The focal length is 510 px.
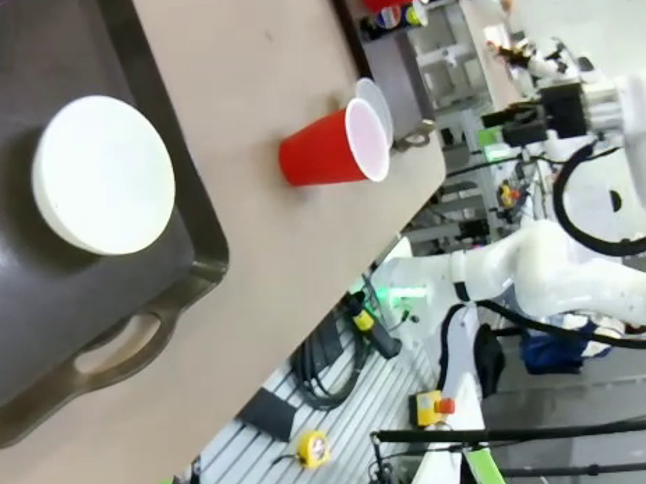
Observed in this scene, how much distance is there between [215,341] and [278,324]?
0.336 ft

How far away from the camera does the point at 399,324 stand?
3.563 ft

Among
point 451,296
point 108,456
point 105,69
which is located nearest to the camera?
point 108,456

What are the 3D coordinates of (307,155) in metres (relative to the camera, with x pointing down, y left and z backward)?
(-0.100, 0.017, -0.580)

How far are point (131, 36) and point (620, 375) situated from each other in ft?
14.910

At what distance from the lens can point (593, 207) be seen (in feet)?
7.957

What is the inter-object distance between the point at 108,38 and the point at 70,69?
58mm

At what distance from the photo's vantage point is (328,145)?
0.557 metres

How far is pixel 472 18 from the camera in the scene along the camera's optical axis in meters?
2.218

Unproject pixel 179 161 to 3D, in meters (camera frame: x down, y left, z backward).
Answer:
(-0.074, 0.128, -0.437)

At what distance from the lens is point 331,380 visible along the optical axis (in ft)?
2.940

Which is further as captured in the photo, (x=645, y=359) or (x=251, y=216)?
(x=645, y=359)

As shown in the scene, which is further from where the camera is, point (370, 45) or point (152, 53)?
point (370, 45)

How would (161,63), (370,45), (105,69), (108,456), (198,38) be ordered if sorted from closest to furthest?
(108,456), (105,69), (161,63), (198,38), (370,45)

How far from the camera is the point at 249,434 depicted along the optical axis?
26.82 inches

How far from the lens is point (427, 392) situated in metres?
1.181

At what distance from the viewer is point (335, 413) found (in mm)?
890

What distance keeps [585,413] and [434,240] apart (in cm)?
217.4

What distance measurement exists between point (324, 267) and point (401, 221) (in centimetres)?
30.2

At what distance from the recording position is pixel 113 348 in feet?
1.175

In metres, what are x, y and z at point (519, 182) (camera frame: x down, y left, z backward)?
(-0.363, -1.149, -2.804)

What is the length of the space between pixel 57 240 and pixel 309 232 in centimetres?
34.7

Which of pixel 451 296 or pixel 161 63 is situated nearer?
pixel 161 63
